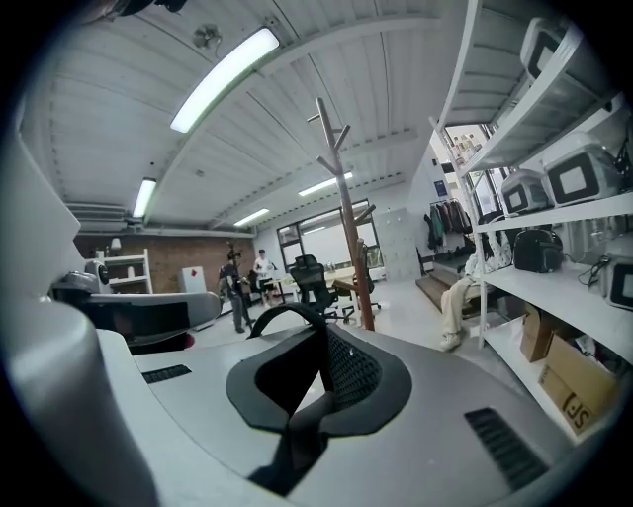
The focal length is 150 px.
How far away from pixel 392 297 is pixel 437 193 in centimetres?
306.7

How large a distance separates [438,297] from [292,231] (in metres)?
3.87

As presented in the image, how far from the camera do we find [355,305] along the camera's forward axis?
1982mm

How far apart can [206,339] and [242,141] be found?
3.63 metres

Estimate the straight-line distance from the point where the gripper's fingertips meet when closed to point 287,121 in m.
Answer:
2.38

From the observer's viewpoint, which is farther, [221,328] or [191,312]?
[221,328]

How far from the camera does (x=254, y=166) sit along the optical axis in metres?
2.34

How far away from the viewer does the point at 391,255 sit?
3.58m

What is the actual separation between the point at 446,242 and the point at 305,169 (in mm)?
3658

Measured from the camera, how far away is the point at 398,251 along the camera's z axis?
11.413 ft

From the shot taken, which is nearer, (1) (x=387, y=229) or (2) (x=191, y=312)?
(2) (x=191, y=312)

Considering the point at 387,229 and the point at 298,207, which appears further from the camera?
the point at 298,207

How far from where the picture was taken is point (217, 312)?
0.358 ft

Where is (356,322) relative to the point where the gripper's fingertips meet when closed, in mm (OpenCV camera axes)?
(538, 1021, 2049)

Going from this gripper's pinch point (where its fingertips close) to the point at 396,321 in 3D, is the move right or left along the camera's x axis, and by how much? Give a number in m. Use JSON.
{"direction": "right", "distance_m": 1.021}

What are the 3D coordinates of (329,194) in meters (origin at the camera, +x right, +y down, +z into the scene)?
(0.225, -1.699, 4.190)

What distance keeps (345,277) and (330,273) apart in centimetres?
64.7

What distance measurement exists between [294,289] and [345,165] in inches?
108.58

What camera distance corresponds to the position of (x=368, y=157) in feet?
9.15

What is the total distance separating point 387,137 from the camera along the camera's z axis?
2155 mm

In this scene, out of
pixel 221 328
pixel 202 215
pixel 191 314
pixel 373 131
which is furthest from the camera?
pixel 202 215

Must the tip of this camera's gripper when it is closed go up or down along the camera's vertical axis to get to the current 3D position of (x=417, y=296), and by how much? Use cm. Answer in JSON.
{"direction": "down", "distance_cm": 73.2}

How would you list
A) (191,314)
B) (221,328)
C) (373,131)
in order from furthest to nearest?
(221,328), (373,131), (191,314)

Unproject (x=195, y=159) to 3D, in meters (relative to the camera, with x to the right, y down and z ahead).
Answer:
(-1.917, -1.404, 1.636)

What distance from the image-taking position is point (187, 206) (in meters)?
2.75

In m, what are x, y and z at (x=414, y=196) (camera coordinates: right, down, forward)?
(2.505, -1.519, 3.524)

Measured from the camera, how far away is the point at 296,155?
237.1cm
